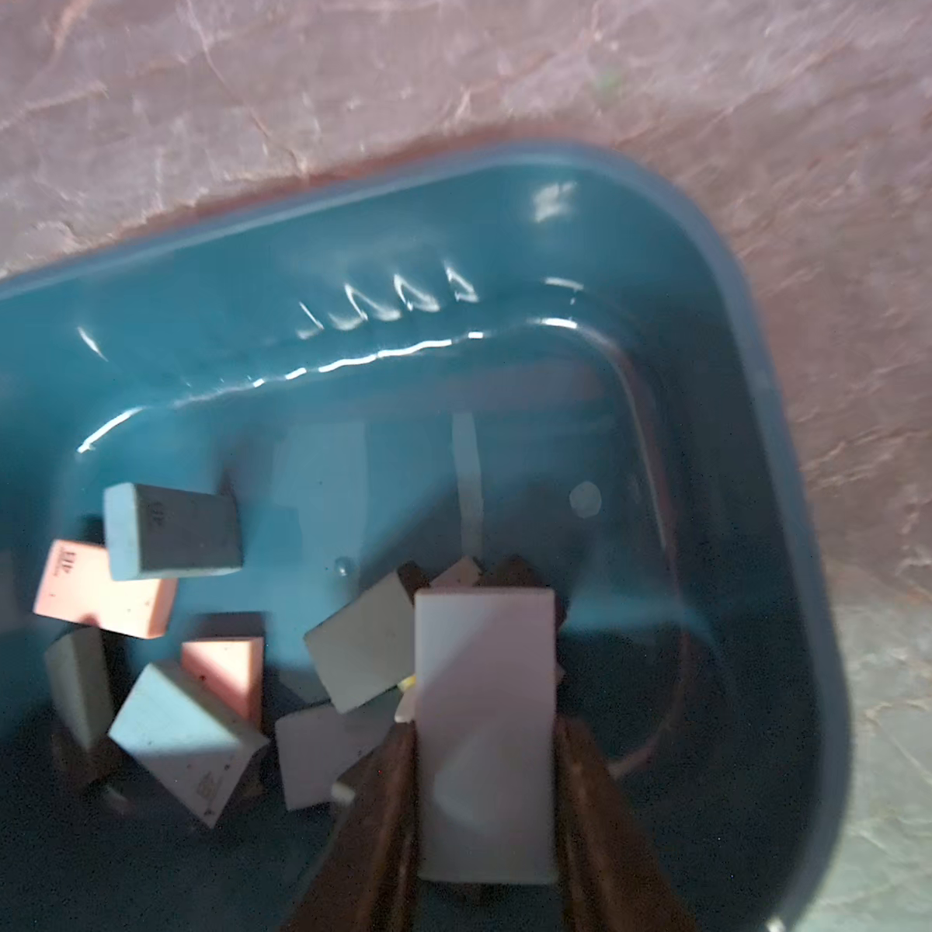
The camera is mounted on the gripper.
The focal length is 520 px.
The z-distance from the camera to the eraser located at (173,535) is six inches.
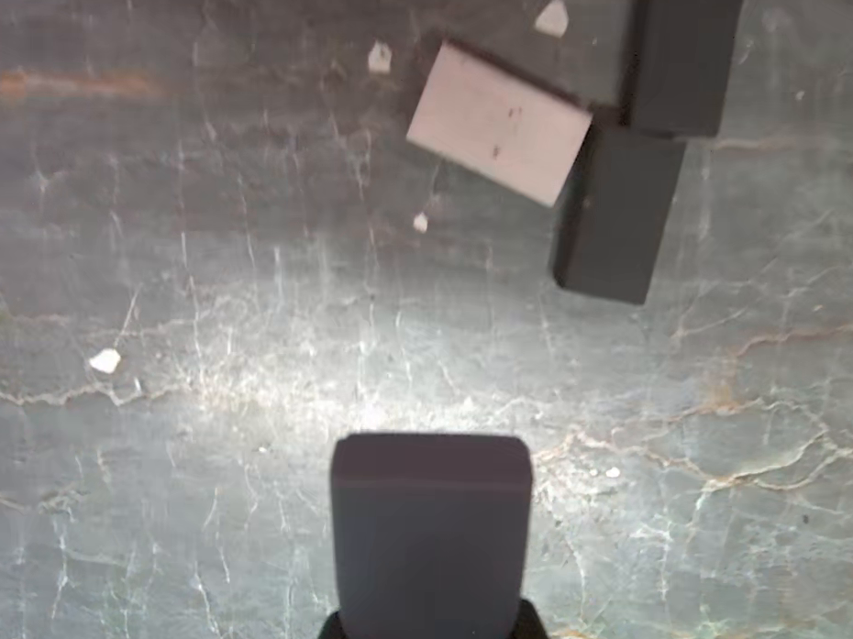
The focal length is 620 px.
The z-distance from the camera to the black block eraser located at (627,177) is seven inches.
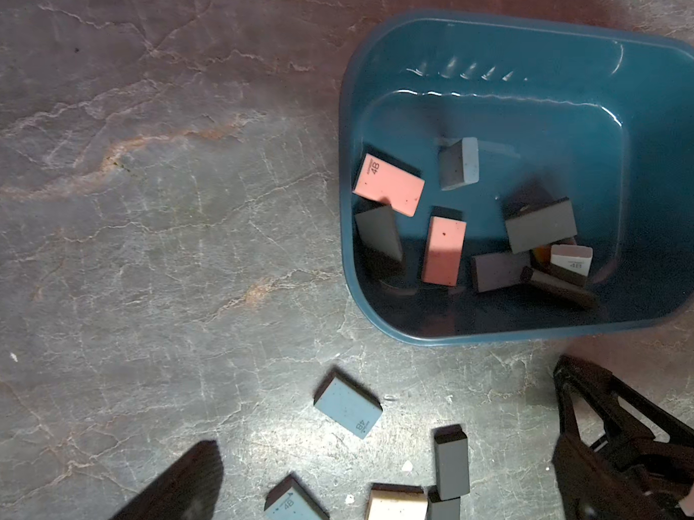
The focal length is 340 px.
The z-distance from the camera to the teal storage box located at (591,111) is ten inches.
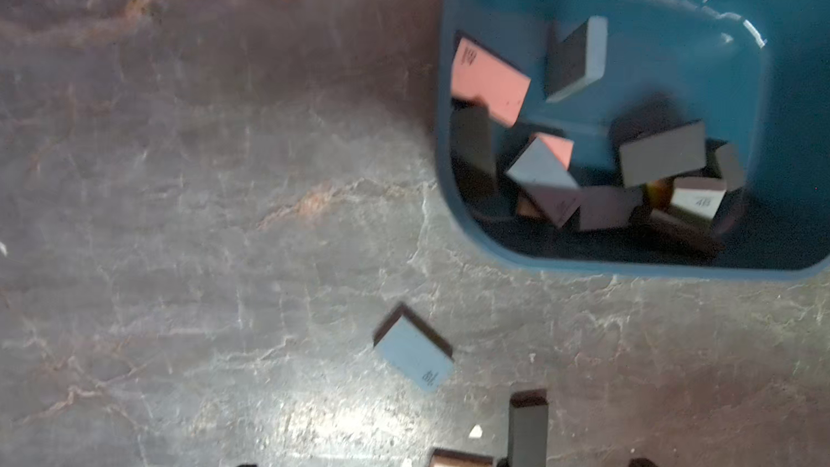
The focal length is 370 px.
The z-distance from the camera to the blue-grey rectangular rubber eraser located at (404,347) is nine inches.
